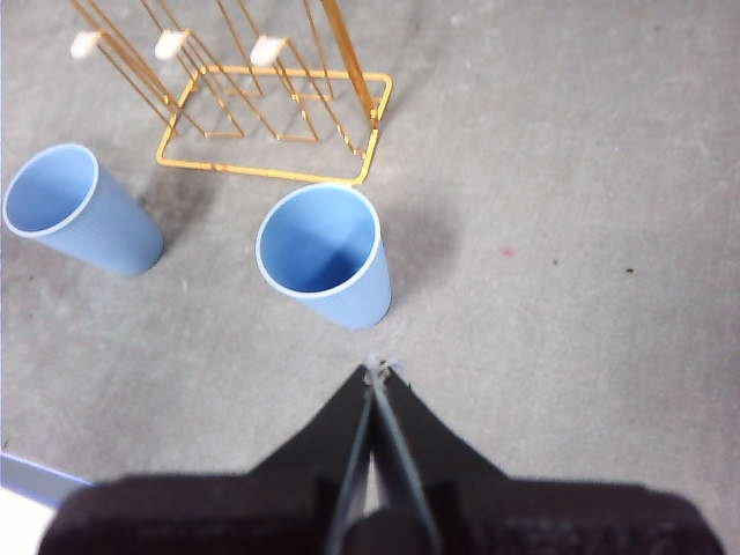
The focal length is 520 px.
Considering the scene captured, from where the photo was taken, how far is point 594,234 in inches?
16.07

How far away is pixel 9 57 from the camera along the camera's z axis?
0.66 meters

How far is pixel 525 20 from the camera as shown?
19.94 inches

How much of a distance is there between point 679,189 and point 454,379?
230 mm

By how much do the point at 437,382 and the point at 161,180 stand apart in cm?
34.3

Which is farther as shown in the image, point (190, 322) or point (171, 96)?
point (171, 96)

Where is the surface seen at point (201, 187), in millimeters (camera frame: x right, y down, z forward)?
(-173, -86, 511)

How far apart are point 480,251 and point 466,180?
69 mm

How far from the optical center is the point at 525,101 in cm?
47.0

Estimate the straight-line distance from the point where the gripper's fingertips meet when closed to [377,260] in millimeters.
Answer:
205

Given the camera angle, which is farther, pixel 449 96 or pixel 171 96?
pixel 171 96

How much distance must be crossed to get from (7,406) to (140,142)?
0.28 metres

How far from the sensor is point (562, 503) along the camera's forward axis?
0.06 meters

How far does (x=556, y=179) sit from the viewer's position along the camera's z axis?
43.3 centimetres

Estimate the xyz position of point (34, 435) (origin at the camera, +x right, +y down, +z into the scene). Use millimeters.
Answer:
(-290, 134, 438)

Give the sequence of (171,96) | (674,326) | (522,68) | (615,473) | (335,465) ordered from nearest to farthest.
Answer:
1. (335,465)
2. (615,473)
3. (674,326)
4. (522,68)
5. (171,96)

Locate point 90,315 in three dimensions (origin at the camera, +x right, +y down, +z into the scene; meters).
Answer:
(-0.262, 0.036, 0.477)

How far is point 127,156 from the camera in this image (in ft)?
1.80

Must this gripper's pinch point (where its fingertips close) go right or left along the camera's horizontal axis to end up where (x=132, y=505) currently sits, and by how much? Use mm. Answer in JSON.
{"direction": "left", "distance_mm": 25}

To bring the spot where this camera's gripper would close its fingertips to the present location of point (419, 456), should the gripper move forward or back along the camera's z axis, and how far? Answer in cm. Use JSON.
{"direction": "back", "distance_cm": 4.7}

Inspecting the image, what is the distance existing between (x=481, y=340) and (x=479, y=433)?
0.07 meters

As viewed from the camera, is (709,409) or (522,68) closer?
(709,409)

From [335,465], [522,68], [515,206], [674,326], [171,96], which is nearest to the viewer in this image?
[335,465]

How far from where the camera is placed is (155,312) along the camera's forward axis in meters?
0.46

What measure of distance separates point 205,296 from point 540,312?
283 millimetres

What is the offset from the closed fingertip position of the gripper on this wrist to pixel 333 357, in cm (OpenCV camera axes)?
(-3.6, 4.0, 28.1)

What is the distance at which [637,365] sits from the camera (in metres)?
0.37
